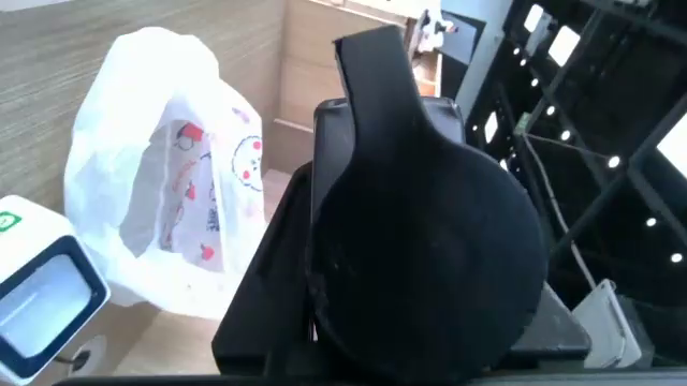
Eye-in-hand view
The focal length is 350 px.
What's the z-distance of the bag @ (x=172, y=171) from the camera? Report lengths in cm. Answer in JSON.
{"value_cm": 48.5}
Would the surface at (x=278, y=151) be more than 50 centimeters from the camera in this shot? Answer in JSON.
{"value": true}
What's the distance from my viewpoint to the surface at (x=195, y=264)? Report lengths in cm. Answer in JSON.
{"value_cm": 49.0}
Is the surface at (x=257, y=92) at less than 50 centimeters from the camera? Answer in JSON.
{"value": false}
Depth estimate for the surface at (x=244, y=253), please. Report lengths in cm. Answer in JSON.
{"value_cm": 47.9}
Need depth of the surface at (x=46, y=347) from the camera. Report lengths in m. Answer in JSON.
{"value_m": 0.276}
